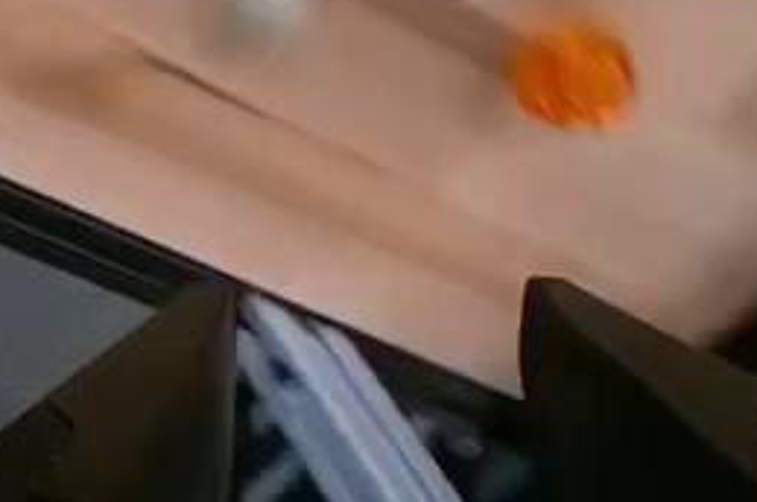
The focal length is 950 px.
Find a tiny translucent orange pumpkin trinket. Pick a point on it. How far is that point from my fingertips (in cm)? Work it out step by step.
Where the fingertips would meet: at (393, 314), depth: about 10.9 cm
Tiny translucent orange pumpkin trinket: at (571, 65), depth: about 18.1 cm
Ahead = object depth - fingertip depth = 18.1 - 10.9 = 7.2 cm
Right of the fingertips: about 4.1 cm
Down from the fingertips: about -3.5 cm
Total distance = sqrt(ahead^2 + right^2 + down^2) = sqrt(7.2^2 + 4.1^2 + (-3.5)^2) = 9.0 cm
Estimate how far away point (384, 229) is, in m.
0.222
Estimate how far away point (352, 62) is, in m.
0.192
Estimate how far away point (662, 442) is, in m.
0.072
